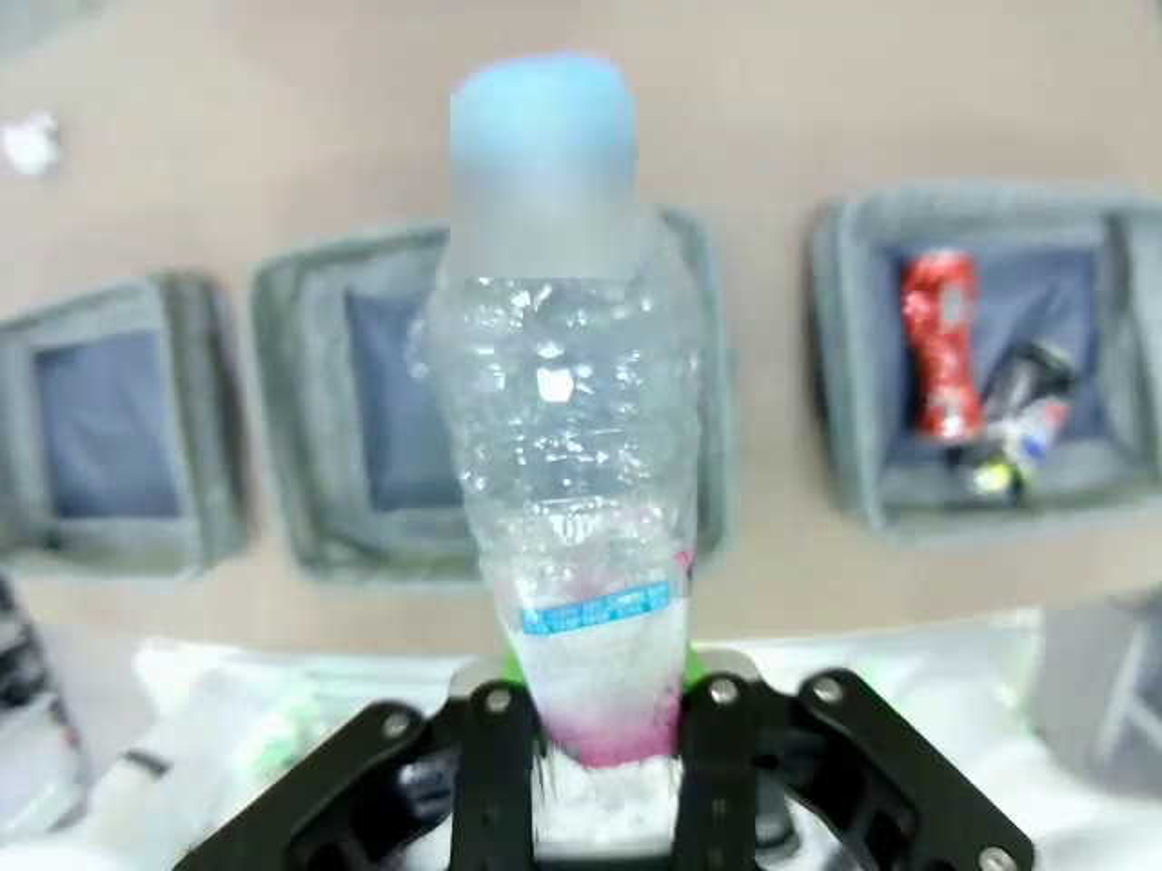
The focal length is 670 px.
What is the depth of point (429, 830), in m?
0.107
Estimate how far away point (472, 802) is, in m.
0.087
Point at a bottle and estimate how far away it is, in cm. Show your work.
Location: (563, 325)
Edges: (443, 411), (698, 411)
Apparent size = 698 - 443 = 255 px
True size: about 4.1 cm
Depth = focal length * true size / apparent size = 670 * 4.1 / 255 = 10.8 cm
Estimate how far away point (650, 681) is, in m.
0.108
